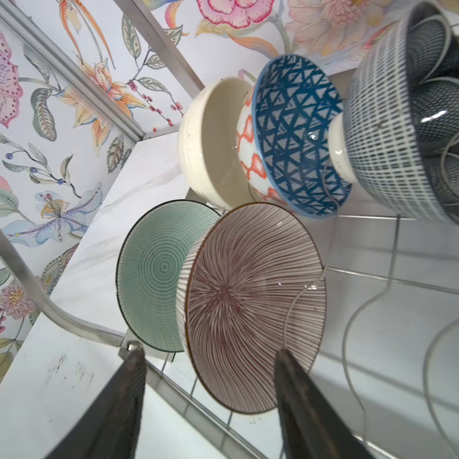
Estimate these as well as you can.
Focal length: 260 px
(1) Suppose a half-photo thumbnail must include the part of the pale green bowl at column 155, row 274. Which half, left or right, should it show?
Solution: Left
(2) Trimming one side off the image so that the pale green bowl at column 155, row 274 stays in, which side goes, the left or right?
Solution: Right
